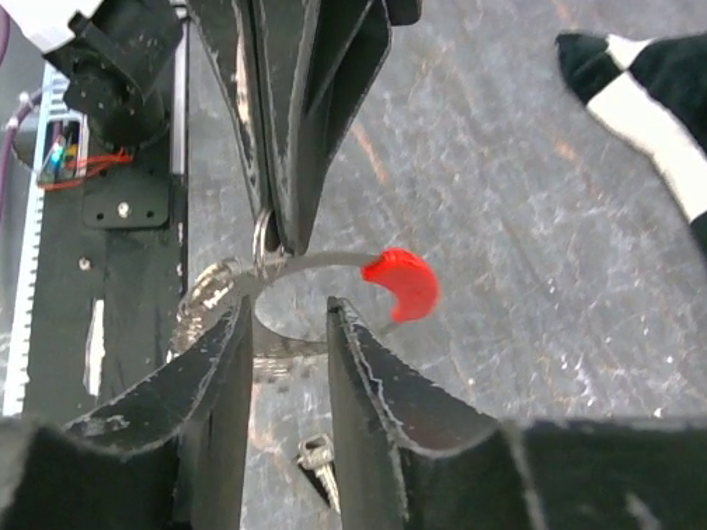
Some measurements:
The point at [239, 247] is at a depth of 484 millimetres.
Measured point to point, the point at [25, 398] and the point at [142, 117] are 227 millimetres apart.
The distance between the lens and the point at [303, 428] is 441 millimetres.
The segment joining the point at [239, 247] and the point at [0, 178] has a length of 206 millimetres.
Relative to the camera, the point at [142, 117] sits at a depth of 454 millimetres.
